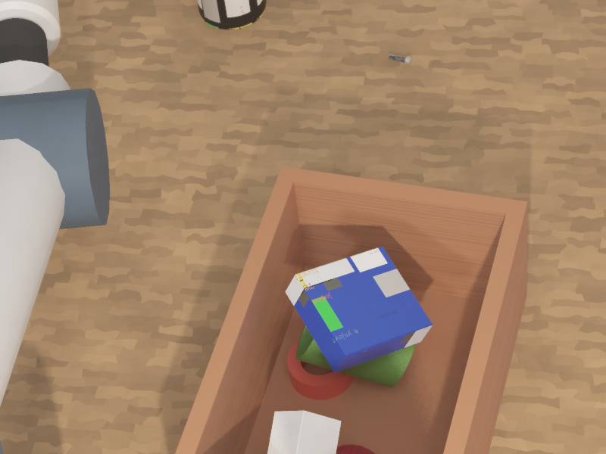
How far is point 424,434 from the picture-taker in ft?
4.675

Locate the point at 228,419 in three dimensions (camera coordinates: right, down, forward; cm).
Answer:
(-5.6, 14.5, 136.7)

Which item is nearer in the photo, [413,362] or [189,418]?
[189,418]

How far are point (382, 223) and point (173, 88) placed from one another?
1.076ft

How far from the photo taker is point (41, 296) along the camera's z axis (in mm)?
1554

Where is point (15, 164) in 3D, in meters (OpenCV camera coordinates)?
(-0.202, -0.044, 1.276)

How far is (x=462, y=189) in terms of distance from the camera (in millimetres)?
1590

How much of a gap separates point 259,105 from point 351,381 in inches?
13.05

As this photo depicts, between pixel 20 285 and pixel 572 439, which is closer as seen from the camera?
pixel 20 285

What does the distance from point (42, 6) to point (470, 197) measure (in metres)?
0.368

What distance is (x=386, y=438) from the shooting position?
4.677 feet

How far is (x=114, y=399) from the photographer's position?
1477 millimetres

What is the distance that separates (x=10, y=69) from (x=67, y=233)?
0.266 meters

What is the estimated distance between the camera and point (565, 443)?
4.632 feet

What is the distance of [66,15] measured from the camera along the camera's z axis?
178.2 cm

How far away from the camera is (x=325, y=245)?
1505 mm

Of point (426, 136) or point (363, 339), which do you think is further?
point (426, 136)
